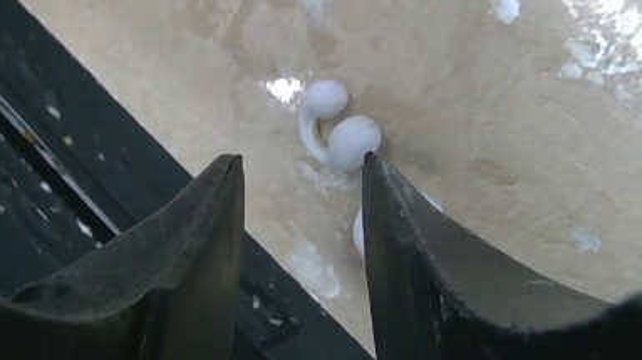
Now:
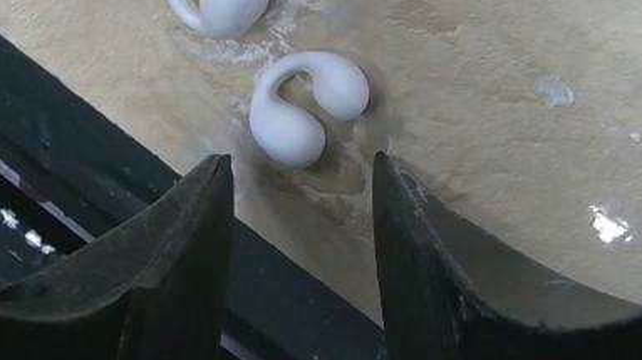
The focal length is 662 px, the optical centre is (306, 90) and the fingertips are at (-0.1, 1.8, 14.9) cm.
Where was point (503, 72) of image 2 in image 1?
[548, 221]
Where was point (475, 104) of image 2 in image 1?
[525, 243]
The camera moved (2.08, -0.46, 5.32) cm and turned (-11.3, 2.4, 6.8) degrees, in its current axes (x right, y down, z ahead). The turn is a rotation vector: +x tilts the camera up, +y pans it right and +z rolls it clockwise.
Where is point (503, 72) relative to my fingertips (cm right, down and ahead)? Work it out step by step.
In image 1: (548, 221)
Lens distortion: small, but there's too little parallax to triangulate reliably
Depth by eye ≈ 14.1 cm
Right of the camera = (x - centre x) × depth / focal length = (503 - 306) × 14.1 / 662 = 4.2 cm
Down from the camera = (y - centre y) × depth / focal length = (72 - 90) × 14.1 / 662 = -0.4 cm
From the fingertips = (right, down, depth) - fingertips = (4.2, -0.4, 14.1) - (-0.1, 1.8, 14.9) = (4.3, -2.2, -0.8) cm
Would closing now pinch that exact spot? no
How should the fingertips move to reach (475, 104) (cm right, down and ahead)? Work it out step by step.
In image 1: (525, 243)
Lens distortion: small, but there's too little parallax to triangulate reliably
Depth by eye ≈ 14.4 cm
Right of the camera = (x - centre x) × depth / focal length = (475 - 306) × 14.4 / 662 = 3.7 cm
Down from the camera = (y - centre y) × depth / focal length = (104 - 90) × 14.4 / 662 = 0.3 cm
From the fingertips = (right, down, depth) - fingertips = (3.7, 0.3, 14.4) - (-0.1, 1.8, 14.9) = (3.8, -1.5, -0.5) cm
Would closing now pinch that exact spot? maybe
